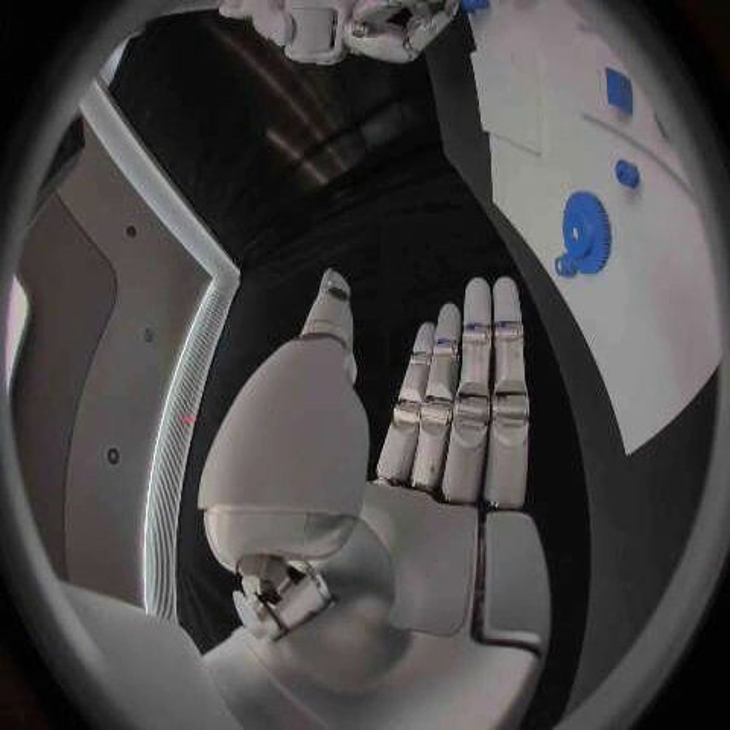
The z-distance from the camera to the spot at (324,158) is nine hundred fifty-two millimetres.
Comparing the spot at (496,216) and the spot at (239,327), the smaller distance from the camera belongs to the spot at (496,216).
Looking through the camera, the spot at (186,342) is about one thousand eighty-five millimetres away.
